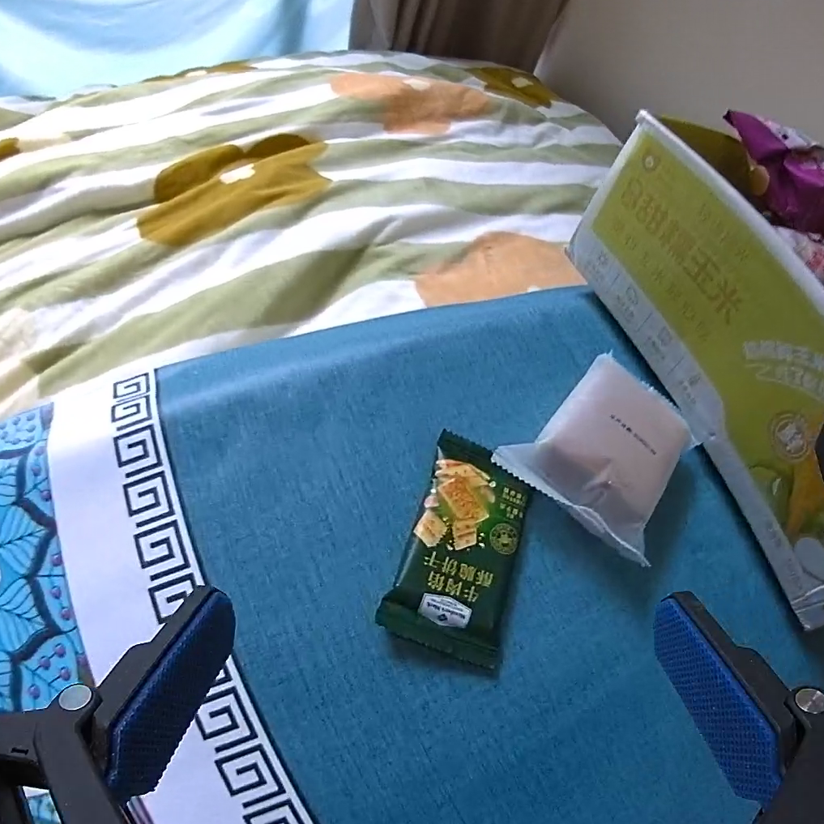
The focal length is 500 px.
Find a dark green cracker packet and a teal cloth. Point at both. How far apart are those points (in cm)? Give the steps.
Dark green cracker packet: at (457, 553), depth: about 21.0 cm
Teal cloth: at (463, 807), depth: about 16.5 cm
Gap across the image: about 10.1 cm
Depth gap = 21.0 - 16.5 = 4.5 cm
Distance = sqrt(gap across the image^2 + depth gap^2) = sqrt(10.1^2 + 4.5^2) = 11.1 cm
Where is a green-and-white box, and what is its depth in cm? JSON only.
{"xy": [731, 345], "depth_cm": 23.5}
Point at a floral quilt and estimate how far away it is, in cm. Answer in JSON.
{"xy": [123, 224], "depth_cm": 49.2}
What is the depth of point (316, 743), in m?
0.166
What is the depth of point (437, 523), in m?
0.213
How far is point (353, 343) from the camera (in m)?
0.263
